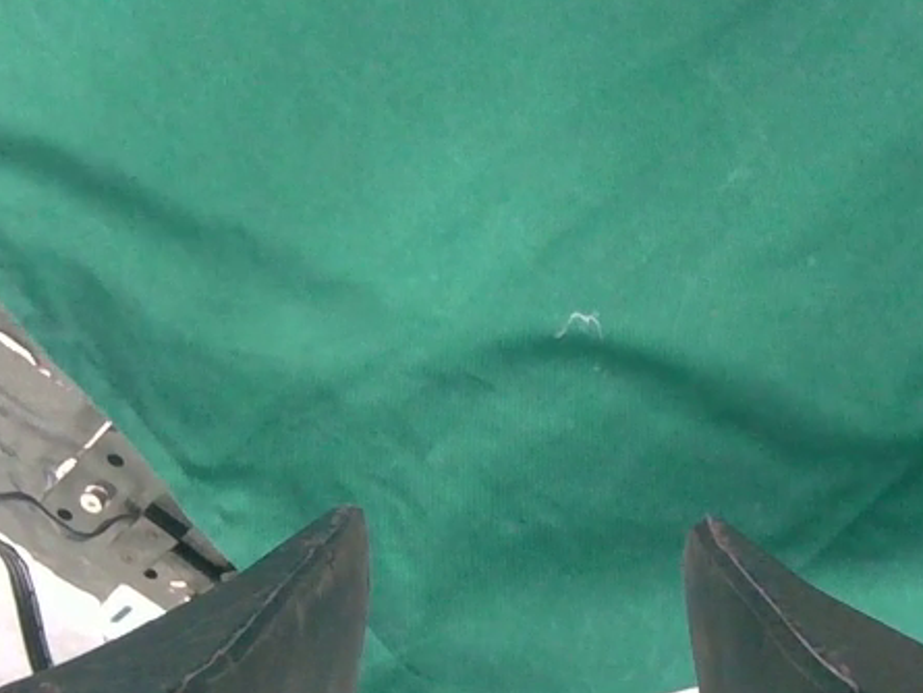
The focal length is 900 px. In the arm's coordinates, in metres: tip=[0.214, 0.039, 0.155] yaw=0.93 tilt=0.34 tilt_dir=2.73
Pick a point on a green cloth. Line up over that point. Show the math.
Green cloth: pixel (872, 235)
Going straight down, the gripper lands at: (567, 238)
Gap right in the image ~ 0.090 m
Gap up in the image ~ 0.005 m
Image right, in the arm's axes = (cos(yaw), sin(yaw)) = (cos(0.93), sin(0.93)) = (0.598, 0.802)
Image up, in the arm's axes = (-sin(yaw), cos(yaw)) = (-0.802, 0.598)
Move = gap right * image right + gap up * image up = 0.090 * (0.598, 0.802) + 0.005 * (-0.802, 0.598) = (0.050, 0.075) m
Target = tip + move = (0.214, 0.039) + (0.050, 0.075) = (0.264, 0.114) m
Length of the move = sqrt(0.050**2 + 0.075**2) = 0.090 m
Lined up to begin with (within 0.02 m)? 0.090 >= 0.02, so no
